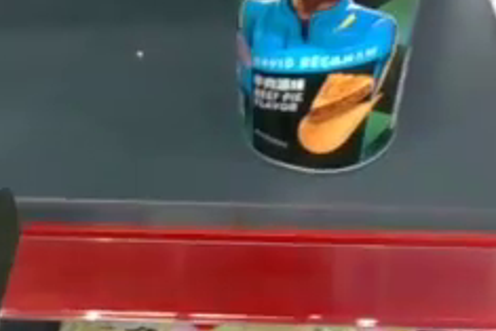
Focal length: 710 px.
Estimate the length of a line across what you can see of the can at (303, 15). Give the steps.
True span ≈ 5.9 cm
Edges: (239, 15), (416, 15)
Span in pixels = 416 - 239 = 177 px
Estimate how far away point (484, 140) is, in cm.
28.7
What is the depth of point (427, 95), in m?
0.30
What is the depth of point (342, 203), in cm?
26.4
